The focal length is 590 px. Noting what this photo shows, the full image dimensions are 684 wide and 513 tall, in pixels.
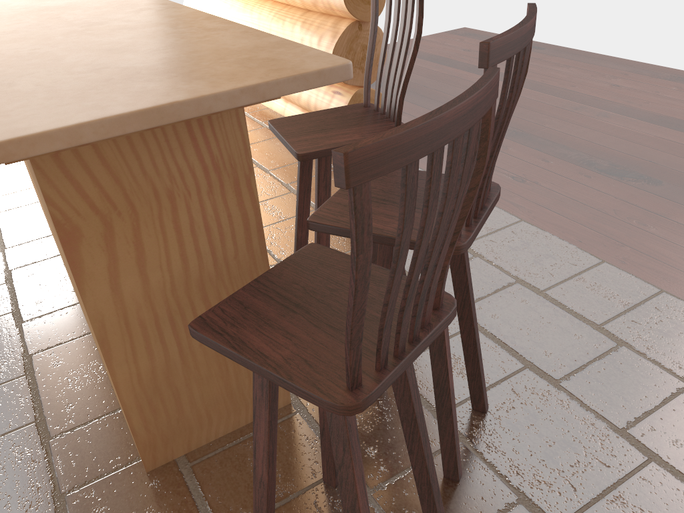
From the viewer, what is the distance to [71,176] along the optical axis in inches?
56.2

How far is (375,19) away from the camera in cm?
217

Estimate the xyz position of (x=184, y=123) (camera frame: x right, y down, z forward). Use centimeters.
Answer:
(-40, -34, 152)

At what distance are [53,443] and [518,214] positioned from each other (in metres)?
2.46

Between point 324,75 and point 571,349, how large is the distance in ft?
5.16

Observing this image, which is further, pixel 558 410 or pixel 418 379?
pixel 418 379

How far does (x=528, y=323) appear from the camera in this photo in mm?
2450

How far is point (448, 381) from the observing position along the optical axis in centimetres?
167

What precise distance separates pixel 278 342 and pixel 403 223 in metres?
0.42

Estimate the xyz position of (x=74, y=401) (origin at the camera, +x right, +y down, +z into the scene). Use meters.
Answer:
(-1.02, 0.55, 2.25)

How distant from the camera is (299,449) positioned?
1980 mm

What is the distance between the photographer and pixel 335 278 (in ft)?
4.28

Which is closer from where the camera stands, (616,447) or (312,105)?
(616,447)

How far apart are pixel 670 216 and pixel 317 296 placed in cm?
258

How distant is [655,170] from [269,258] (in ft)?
7.84

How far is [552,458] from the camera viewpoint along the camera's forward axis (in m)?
1.88

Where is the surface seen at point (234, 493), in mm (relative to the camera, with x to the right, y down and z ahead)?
(-336, 741, 1854)

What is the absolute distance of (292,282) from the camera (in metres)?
1.30

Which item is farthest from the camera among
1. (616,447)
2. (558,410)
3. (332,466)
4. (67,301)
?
(67,301)

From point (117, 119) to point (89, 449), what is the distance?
140 cm

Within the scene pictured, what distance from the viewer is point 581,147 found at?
394cm

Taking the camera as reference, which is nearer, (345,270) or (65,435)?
(345,270)

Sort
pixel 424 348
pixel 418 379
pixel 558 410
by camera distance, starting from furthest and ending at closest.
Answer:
pixel 418 379 → pixel 558 410 → pixel 424 348
